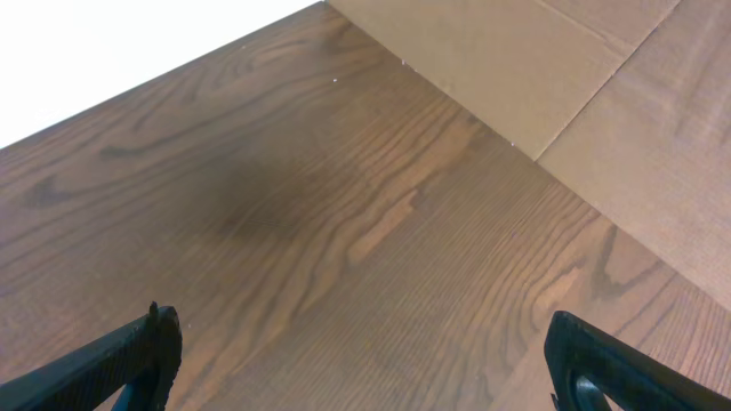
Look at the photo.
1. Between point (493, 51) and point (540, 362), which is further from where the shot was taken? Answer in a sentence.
Point (493, 51) is the farther one.
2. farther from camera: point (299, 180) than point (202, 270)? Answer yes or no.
Yes
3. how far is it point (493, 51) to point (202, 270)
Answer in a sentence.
It's about 0.403 m.
